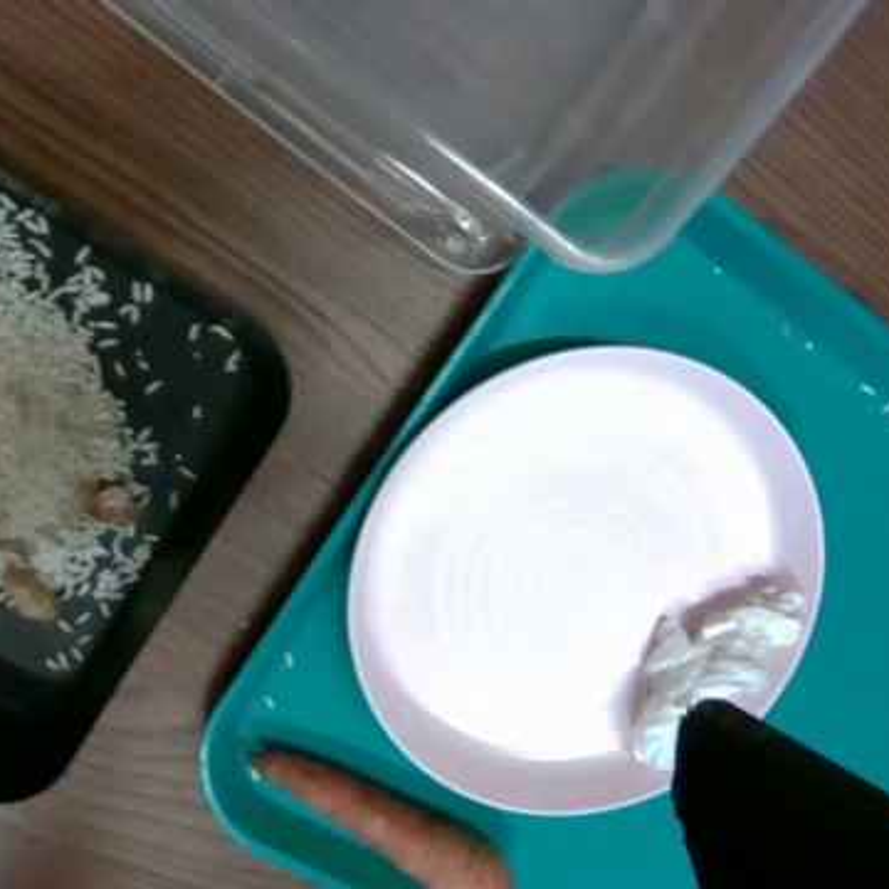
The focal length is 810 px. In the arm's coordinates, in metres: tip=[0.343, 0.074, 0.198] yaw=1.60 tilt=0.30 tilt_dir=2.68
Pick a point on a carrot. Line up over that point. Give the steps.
Carrot: at (438, 853)
Where the gripper would land: (251, 434)
Offset right in the image ≈ 0.072 m
Offset up in the image ≈ -0.166 m
Image right, in the arm's axes = (cos(yaw), sin(yaw)) = (cos(1.60), sin(1.60)) = (-0.029, 1.000)
Image up, in the arm's axes = (-sin(yaw), cos(yaw)) = (-1.000, -0.029)
Move = offset right * image right + offset up * image up = 0.072 * (-0.029, 1.000) + (-0.166) * (-1.000, -0.029) = (0.164, 0.077) m
Goal = tip + move = (0.343, 0.074) + (0.164, 0.077) = (0.507, 0.151) m
Distance to move = sqrt(0.164^2 + 0.077^2) = 0.181 m
Already lined up (within 0.02 m)? 0.181 >= 0.02, so no
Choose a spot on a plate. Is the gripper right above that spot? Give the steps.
Plate: at (596, 495)
Where the gripper would land: (251, 434)
Offset right in the image ≈ 0.130 m
Offset up in the image ≈ -0.023 m
Image right, in the arm's axes = (cos(yaw), sin(yaw)) = (cos(1.60), sin(1.60)) = (-0.029, 1.000)
Image up, in the arm's axes = (-sin(yaw), cos(yaw)) = (-1.000, -0.029)
Move = offset right * image right + offset up * image up = 0.130 * (-0.029, 1.000) + (-0.023) * (-1.000, -0.029) = (0.019, 0.131) m
Goal = tip + move = (0.343, 0.074) + (0.019, 0.131) = (0.362, 0.205) m
Distance to move = sqrt(0.019^2 + 0.131^2) = 0.132 m
Lined up (within 0.02 m)? 0.132 >= 0.02, so no
